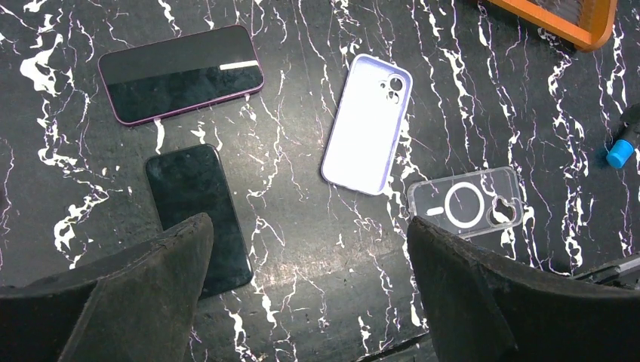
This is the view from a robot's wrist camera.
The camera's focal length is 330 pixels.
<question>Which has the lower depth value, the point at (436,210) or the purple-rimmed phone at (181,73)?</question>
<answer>the purple-rimmed phone at (181,73)</answer>
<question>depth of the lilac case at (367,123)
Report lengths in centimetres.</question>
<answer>~37.1 cm</answer>
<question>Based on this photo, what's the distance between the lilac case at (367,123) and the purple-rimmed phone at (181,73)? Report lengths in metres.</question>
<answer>~0.202 m</answer>
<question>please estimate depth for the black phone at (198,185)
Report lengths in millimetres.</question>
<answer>~318 mm</answer>
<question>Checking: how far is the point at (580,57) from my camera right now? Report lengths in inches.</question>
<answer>~18.1 in</answer>
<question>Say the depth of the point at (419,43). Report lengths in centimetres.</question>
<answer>~39.6 cm</answer>
